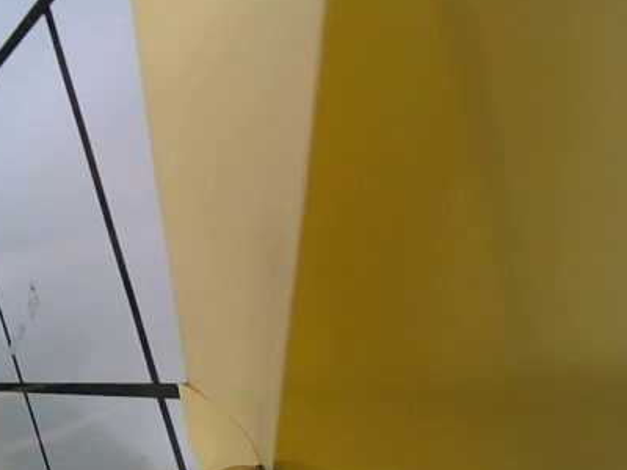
(1) Work out how far point x=381, y=406 is from the camera's viewpoint. Give it in centimetres. Number only.
Solution: 10.0
(2) Estimate the depth separation of point x=7, y=448 relative to point x=547, y=267. Give it in centimetres. Number only.
Solution: 17.4
(3) Let me know the depth of point x=355, y=398. Give it in centimetres. Number only.
Solution: 10.4
(4) Give me the range from the camera to point x=439, y=359. Give it in centimetres. Number only.
Solution: 9.0
(5) distance camera point x=256, y=7
Give it in centimetres. Number only.
Solution: 10.2
(6) From the camera, how far is point x=281, y=166? Give it in centimetres. Number only.
Solution: 10.6
